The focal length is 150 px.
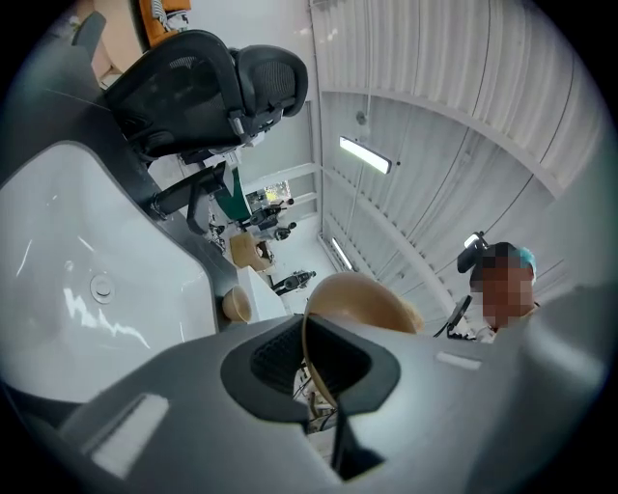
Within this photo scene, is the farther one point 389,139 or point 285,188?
point 285,188

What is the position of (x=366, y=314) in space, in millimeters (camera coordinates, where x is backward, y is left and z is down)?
(-140, -65, 77)

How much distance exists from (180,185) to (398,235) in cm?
271.5

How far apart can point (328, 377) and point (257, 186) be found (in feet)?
12.549

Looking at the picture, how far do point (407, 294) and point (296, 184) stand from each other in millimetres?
3841

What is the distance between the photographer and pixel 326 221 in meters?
4.762

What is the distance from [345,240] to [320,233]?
99.6 cm

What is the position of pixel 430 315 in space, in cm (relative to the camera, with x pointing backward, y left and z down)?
(-200.2, -225.9, 131.9)

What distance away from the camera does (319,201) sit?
450.3 centimetres

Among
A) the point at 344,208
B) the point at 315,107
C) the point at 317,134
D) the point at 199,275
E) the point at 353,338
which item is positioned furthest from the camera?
the point at 344,208

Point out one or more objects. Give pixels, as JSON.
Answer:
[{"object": "office chair", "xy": [198, 92]}]

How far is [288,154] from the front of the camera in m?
3.243

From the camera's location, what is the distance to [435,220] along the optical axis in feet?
5.016

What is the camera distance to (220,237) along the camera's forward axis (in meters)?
1.982

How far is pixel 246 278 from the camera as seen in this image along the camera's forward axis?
134.0 centimetres

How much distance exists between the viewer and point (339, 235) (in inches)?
176.16

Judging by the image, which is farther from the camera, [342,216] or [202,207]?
[342,216]

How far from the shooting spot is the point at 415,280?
2195mm
